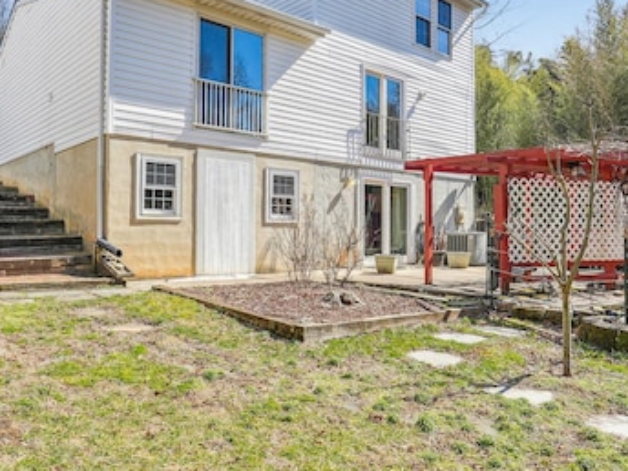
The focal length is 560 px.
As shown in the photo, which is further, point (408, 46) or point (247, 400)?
point (408, 46)

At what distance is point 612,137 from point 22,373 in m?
9.29

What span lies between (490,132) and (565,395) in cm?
1530

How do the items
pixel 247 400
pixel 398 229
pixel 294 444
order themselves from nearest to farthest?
1. pixel 294 444
2. pixel 247 400
3. pixel 398 229

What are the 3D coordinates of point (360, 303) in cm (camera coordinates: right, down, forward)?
(59, 86, 710)

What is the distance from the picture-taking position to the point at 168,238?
9184mm

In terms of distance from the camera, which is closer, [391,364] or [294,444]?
[294,444]

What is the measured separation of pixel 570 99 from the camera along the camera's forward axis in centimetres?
1570

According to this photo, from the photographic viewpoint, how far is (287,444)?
3.13 metres

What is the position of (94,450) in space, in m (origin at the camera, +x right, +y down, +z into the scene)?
(-1.13, 1.10, 2.92)

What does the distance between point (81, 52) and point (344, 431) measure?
832cm

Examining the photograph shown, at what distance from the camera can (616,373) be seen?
16.3 feet

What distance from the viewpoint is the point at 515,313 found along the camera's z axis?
7256 millimetres

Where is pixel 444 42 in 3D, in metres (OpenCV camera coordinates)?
(3.43, -5.07, 14.64)

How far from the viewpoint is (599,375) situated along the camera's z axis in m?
4.89

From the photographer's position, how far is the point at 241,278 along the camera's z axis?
9.94 meters

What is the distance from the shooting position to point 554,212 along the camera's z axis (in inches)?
361

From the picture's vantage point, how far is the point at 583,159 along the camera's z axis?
829 centimetres

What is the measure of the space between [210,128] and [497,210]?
16.2 ft

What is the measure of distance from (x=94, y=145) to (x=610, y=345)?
7592 mm

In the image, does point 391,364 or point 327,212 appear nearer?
point 391,364

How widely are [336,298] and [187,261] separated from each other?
3357 mm

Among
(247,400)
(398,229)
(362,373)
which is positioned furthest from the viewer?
(398,229)
